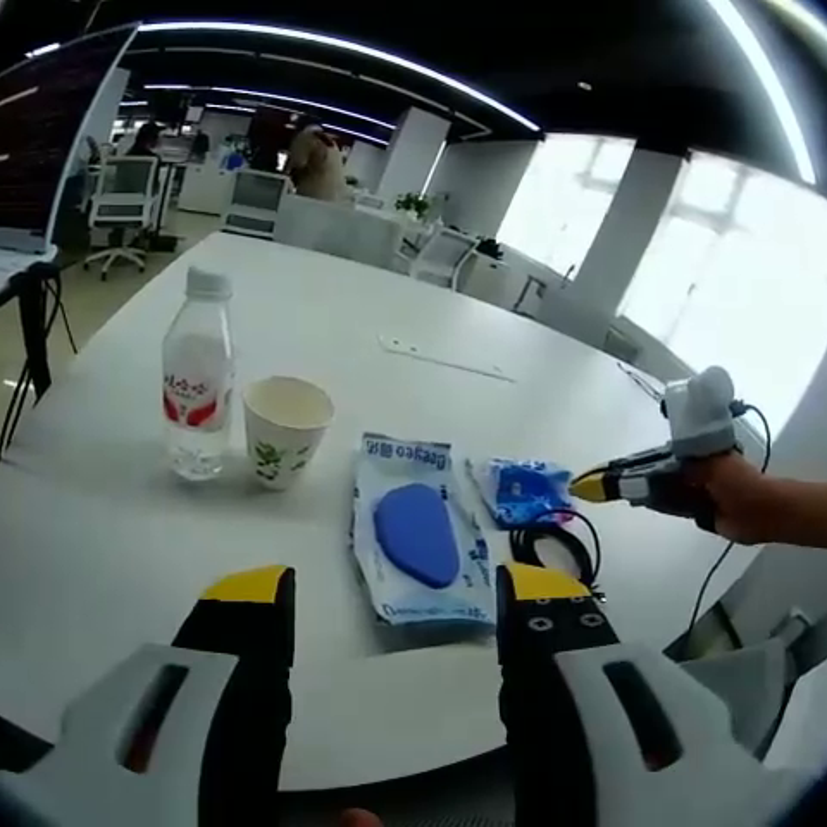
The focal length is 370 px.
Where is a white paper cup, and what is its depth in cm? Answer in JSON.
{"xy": [288, 412], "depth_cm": 30.3}
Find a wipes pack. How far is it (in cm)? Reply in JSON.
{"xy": [417, 547], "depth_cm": 29.6}
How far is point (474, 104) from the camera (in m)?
3.73
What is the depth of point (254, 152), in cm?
241.4
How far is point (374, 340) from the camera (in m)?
0.63
